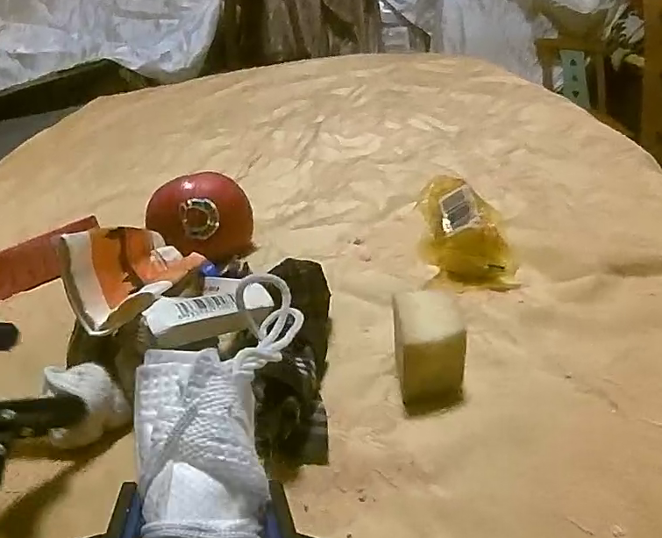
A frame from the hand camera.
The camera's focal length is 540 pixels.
Please compute the straight-line distance between the surface at (425, 439) and the surface at (345, 190). In centimetres, please.
32.0cm
Say the depth of the surface at (270, 229). In centimetres, please.
44.7cm
checking depth order, the surface at (579, 344) or the surface at (425, 439) nearer the camera?
the surface at (425, 439)
What's the distance from my viewpoint to the surface at (345, 190), in centimetres?
51.6cm
What's the distance from my viewpoint to the surface at (122, 239), in centimetres?
27.1cm
Between the surface at (491, 11) and the surface at (453, 231), which is nearer the lens?
the surface at (453, 231)
